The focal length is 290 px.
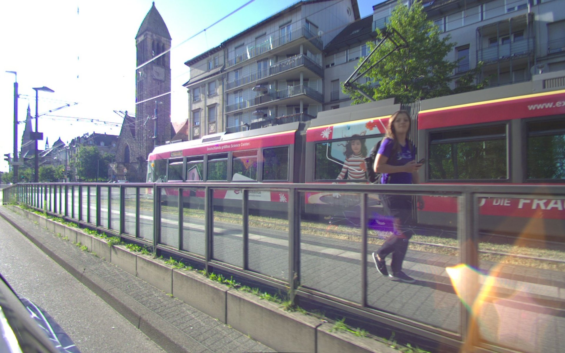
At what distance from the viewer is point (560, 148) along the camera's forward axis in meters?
5.41

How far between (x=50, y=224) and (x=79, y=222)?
1170mm

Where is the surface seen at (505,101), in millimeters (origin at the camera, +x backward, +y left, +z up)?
(-6051, -4698, 1482)

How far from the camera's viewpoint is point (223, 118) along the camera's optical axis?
3785 cm

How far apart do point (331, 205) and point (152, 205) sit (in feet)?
40.3

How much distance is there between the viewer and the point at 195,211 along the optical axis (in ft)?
42.8

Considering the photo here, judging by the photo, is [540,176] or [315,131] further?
[315,131]

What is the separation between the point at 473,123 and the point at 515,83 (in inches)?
43.2

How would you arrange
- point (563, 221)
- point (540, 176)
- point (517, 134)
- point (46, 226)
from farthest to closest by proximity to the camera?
point (46, 226) > point (517, 134) > point (563, 221) > point (540, 176)

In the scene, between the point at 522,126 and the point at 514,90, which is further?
the point at 522,126

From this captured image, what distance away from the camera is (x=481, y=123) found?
6256 mm

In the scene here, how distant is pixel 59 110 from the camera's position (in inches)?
838

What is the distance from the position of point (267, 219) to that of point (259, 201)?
0.87m

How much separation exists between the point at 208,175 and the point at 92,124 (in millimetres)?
16564

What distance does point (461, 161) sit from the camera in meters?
6.60

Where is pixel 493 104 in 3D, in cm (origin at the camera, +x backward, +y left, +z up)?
(-616, -453, 145)

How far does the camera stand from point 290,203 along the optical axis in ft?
32.2

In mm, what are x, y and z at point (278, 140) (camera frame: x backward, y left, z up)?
(-10273, -10, 1197)

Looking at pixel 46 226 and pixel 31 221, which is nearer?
pixel 46 226

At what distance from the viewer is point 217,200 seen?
12.4 m

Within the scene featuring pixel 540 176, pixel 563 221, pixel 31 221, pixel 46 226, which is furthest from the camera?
pixel 31 221

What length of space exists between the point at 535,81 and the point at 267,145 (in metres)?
7.33

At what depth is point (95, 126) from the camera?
24152 mm
